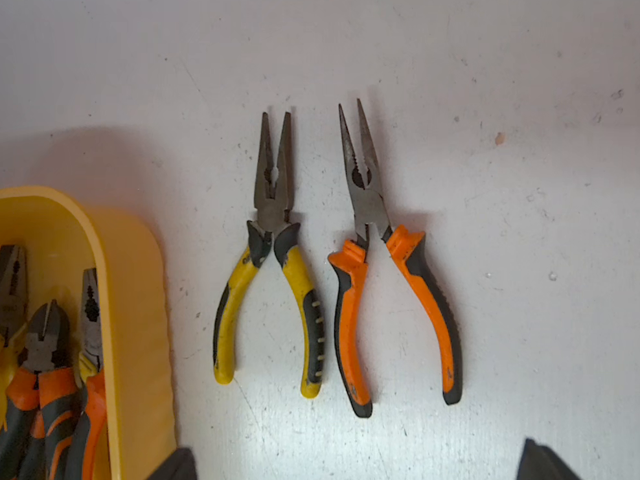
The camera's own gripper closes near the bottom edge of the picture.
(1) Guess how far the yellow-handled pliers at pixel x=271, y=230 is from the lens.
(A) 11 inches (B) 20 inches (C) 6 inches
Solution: A
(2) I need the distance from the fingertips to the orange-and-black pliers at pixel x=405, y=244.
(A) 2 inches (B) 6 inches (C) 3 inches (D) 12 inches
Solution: B
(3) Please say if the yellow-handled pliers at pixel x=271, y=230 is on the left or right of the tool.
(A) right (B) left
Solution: B
